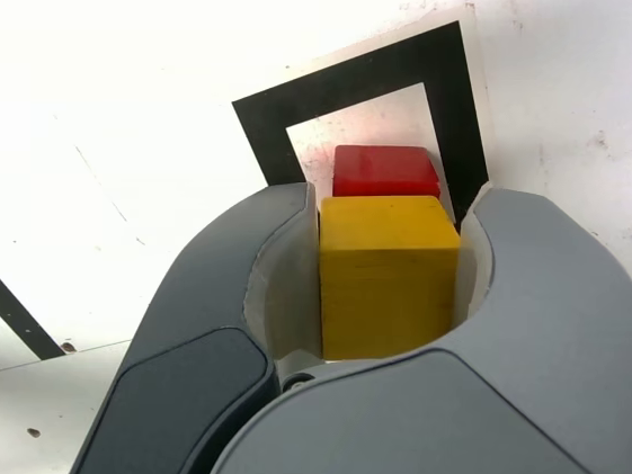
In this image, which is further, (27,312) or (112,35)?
(27,312)

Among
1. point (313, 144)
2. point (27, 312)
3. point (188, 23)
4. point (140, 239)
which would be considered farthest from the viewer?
point (27, 312)

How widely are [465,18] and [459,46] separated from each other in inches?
0.40

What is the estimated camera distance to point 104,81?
0.614 ft

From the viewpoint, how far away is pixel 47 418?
1.028ft

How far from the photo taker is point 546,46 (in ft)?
0.56

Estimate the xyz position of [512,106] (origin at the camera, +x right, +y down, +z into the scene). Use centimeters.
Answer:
(8.2, -5.5, 18.2)

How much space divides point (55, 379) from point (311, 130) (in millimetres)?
243

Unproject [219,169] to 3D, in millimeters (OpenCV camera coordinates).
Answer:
(-45, -32, 205)

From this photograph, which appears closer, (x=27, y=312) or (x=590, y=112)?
(x=590, y=112)

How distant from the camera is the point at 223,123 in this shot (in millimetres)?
193

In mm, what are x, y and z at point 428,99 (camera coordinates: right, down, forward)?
(47, -58, 183)

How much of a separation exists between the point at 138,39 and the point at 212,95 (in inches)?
1.42

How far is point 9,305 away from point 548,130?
30.3 cm

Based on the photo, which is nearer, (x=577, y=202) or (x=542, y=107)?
(x=542, y=107)

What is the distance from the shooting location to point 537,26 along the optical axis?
0.544 feet

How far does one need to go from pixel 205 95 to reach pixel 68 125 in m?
0.07

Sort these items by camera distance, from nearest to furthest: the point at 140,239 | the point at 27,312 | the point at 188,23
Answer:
the point at 188,23
the point at 140,239
the point at 27,312

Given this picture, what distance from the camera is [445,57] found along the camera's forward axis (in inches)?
6.85

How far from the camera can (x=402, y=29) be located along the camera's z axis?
0.17m

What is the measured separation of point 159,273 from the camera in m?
0.24

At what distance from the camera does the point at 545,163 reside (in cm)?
19.4

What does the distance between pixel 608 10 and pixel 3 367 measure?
14.96 inches
